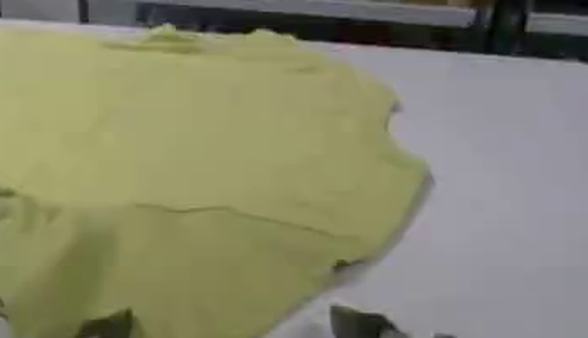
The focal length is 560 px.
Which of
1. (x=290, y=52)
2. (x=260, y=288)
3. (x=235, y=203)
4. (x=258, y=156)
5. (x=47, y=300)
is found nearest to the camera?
(x=47, y=300)

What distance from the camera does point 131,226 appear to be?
277 millimetres

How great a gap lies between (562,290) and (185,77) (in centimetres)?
36.3

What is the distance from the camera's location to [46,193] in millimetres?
307

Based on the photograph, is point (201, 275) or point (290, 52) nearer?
point (201, 275)

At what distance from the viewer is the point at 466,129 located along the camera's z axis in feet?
1.53

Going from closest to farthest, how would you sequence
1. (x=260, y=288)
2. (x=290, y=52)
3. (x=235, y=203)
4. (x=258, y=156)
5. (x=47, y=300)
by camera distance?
(x=47, y=300), (x=260, y=288), (x=235, y=203), (x=258, y=156), (x=290, y=52)

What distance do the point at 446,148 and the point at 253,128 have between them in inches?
5.62

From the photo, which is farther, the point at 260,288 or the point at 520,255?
the point at 520,255

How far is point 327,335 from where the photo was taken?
0.23 m

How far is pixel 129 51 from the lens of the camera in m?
0.59

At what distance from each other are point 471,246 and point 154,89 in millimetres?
302

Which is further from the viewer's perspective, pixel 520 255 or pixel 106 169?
pixel 106 169

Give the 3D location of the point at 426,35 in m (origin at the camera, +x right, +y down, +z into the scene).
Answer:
(0.340, -0.347, 1.544)

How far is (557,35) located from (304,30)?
25.41 inches

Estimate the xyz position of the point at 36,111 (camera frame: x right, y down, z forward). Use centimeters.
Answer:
(-20.4, -4.6, 42.0)

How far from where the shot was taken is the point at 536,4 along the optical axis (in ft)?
4.44

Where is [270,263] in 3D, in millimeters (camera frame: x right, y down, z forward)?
(-12, 46, 268)

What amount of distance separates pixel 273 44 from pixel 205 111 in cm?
21.2

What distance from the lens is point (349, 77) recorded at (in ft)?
1.79

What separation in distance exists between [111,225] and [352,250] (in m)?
0.12

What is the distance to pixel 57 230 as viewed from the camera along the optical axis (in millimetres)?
264

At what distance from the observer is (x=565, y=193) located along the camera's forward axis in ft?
1.24
